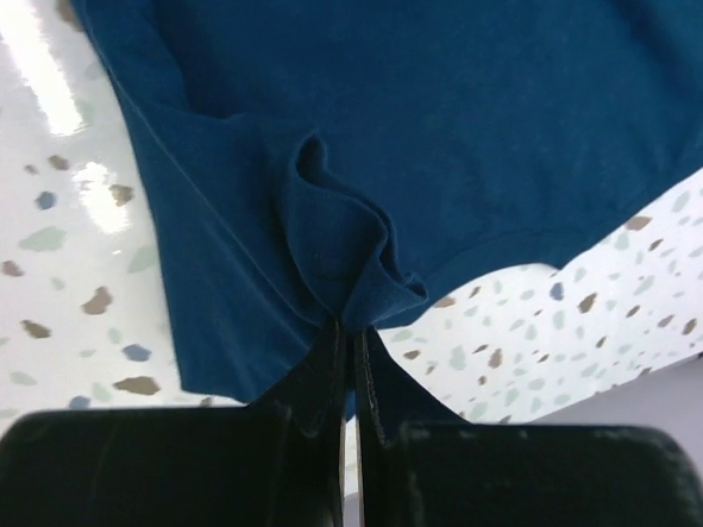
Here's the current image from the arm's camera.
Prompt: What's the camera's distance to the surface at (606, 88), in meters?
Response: around 0.291 metres

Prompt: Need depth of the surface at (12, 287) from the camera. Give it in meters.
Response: around 0.242 metres

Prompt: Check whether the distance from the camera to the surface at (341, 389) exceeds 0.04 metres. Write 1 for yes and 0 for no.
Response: 1

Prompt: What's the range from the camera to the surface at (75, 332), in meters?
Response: around 0.264 metres

